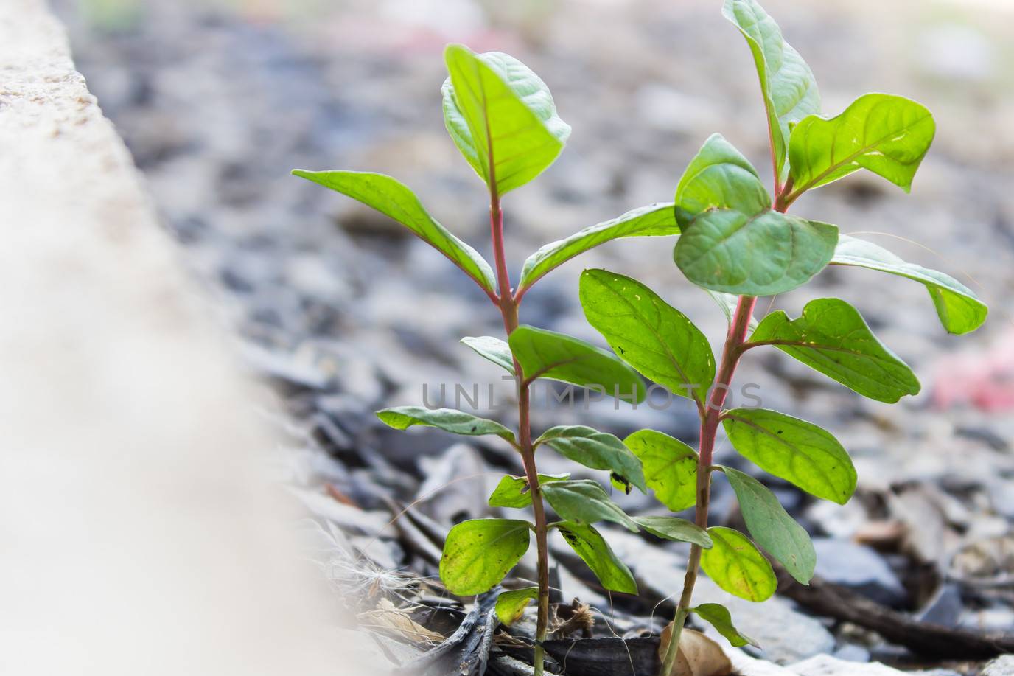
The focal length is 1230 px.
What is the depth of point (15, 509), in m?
0.267
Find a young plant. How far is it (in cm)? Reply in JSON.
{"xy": [506, 163], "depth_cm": 26.3}
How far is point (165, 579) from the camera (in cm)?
26.8
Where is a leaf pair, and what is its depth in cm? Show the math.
Pixel: (498, 157)
Edges: (296, 171), (675, 220)
Span in pixels = √((675 − 296)² + (220 − 171)²) = 382 px
True span ≈ 8.3 cm
Depth = focal length × true span ÷ span in pixels = 1230 × 8.3 ÷ 382 = 26.7 cm
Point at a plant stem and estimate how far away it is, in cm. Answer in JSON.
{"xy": [526, 450], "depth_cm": 28.3}
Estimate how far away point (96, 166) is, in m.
0.316
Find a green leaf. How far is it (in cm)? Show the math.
Pixel: (404, 214)
Edges: (294, 170), (494, 273)
Span in pixels = √((494 − 294)² + (273 − 170)²) = 225 px
True span ≈ 5.0 cm
Depth = focal length × true span ÷ span in pixels = 1230 × 5.0 ÷ 225 = 27.3 cm
